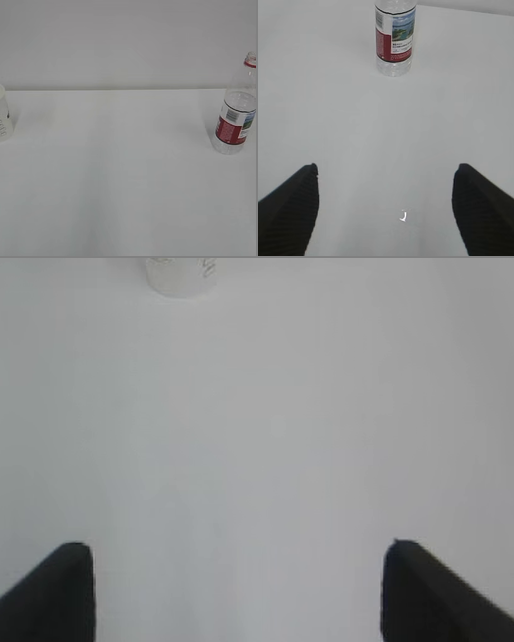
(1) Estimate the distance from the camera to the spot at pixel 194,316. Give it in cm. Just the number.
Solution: 48.2
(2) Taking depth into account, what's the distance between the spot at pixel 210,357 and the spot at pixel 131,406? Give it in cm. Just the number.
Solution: 7.3
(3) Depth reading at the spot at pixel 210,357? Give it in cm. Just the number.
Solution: 45.9
